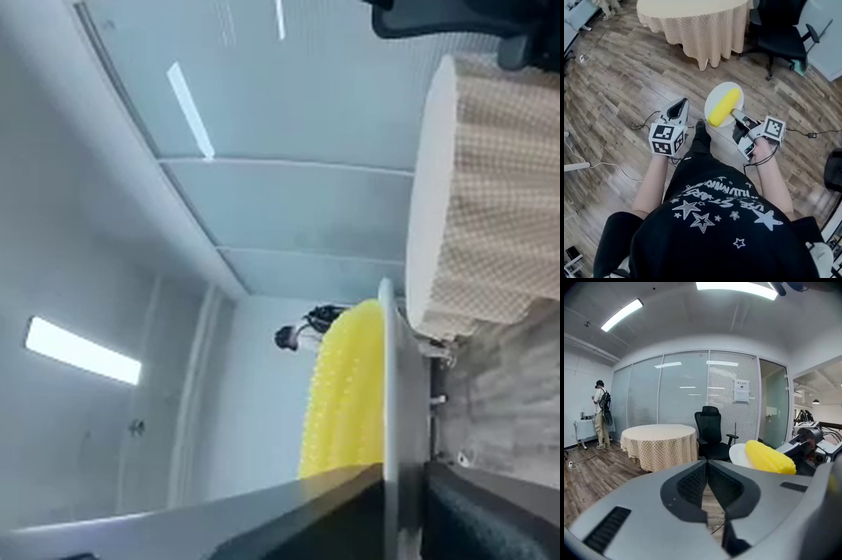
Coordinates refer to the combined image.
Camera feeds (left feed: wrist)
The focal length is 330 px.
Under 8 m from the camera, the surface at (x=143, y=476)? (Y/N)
Y

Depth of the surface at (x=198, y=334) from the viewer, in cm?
373.3 cm

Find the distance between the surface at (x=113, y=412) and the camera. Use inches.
129.2 in

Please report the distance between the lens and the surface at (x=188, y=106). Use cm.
179.6 cm

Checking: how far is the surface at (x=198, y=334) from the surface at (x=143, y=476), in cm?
157.0 cm

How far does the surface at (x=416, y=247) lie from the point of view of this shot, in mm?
1191 mm

